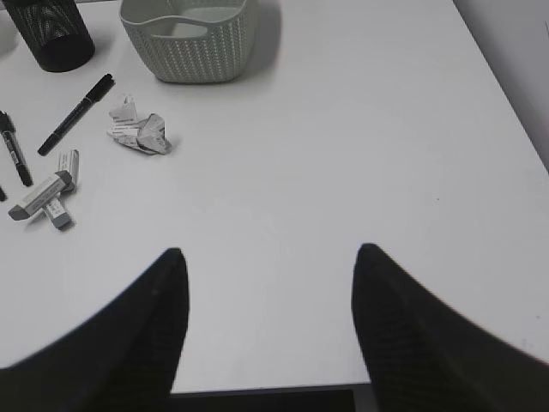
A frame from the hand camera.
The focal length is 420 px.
Measure the sideways offset of the basket located at (187, 40) from the jaws.
Options: 8.6cm to the left | 8.6cm to the right
8.6cm to the left
What's the range from the camera to the basket located at (187, 40)?
Options: 47.1cm | 77.1cm | 126.2cm | 28.8cm
47.1cm
Report the distance the eraser located at (37, 199) lies ahead of the fingertips along the gripper's heading.
Options: 27.7cm | 51.3cm | 14.9cm
27.7cm
